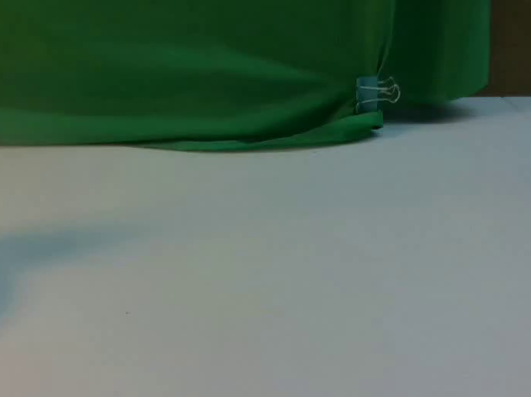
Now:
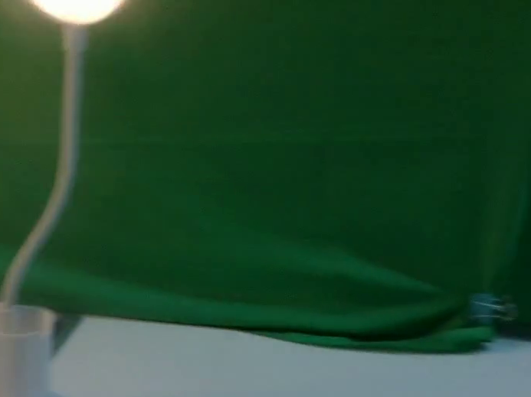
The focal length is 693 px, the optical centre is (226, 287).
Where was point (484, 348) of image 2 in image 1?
[375, 135]
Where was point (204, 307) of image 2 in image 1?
[82, 123]
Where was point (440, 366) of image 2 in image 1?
[329, 156]
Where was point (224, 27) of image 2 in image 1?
out of view
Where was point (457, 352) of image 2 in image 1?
[345, 141]
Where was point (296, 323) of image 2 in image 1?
[181, 130]
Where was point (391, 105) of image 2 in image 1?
out of view
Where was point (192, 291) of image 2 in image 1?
[66, 108]
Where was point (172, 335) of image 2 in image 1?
[51, 157]
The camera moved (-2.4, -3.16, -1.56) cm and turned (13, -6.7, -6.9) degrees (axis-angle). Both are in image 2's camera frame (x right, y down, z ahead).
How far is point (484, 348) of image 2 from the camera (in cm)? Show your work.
In image 1: (375, 135)
Lens distortion: small
With the camera's turn undone = (375, 135) rotated by (-13, 6.7, 6.9) degrees = (467, 316)
Disparity in y = 316 - 348 = -32 px
Pixels from centre = 316 - 287 = 29 px
Depth = (focal length * move down - pixels from centre * move ahead) / disparity = (693 * (-3.16) - 29 * (-1.56)) / (-32) = (-2189.88 - (-45.24)) / (-32) = -2144.64 / (-32) = 67.0 cm
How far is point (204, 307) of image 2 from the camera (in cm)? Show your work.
In image 1: (82, 123)
Lens distortion: small
With the camera's turn undone = (82, 123) rotated by (-13, 6.7, 6.9) degrees = (178, 274)
Disparity in y = 274 - 307 = -33 px
Pixels from centre = 274 - 287 = -13 px
Depth = (focal length * move down - pixels from centre * move ahead) / disparity = (693 * (-3.16) - (-13) * (-1.56)) / (-33) = (-2189.88 - 20.28) / (-33) = -2210.16 / (-33) = 67.0 cm
